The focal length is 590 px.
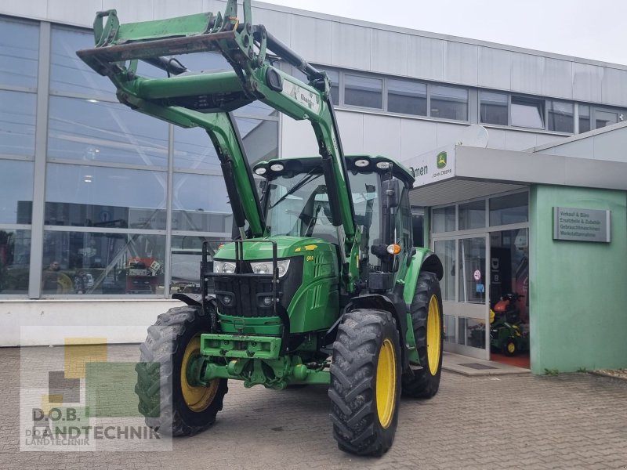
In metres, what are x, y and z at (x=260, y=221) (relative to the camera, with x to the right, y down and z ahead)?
(-0.54, -0.14, 6.00)

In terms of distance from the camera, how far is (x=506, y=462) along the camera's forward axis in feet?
15.7

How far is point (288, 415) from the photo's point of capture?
619 cm

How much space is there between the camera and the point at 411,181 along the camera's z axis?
293 inches

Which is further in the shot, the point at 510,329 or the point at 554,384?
the point at 510,329

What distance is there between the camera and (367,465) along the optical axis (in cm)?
461

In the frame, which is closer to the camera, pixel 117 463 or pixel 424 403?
pixel 117 463

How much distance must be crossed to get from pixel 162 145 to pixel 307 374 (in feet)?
27.7

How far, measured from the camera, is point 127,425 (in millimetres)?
5699

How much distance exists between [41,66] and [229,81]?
843 centimetres

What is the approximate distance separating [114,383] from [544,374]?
613 centimetres

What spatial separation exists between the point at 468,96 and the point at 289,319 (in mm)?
11372

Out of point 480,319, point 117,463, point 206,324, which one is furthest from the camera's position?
point 480,319

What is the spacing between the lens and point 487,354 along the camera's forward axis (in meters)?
9.94

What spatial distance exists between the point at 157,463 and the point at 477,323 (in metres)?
6.90

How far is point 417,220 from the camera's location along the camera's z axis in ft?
44.5

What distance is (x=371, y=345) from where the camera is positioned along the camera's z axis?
15.5ft

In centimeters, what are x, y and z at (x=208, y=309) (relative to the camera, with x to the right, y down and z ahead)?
(-101, 71, 564)

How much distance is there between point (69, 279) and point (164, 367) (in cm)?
723

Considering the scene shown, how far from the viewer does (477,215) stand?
34.1 ft

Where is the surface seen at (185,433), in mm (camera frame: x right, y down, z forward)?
(-1162, 1801, 5305)

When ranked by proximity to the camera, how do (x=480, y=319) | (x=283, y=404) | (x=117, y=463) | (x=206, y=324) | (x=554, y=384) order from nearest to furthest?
(x=117, y=463), (x=206, y=324), (x=283, y=404), (x=554, y=384), (x=480, y=319)
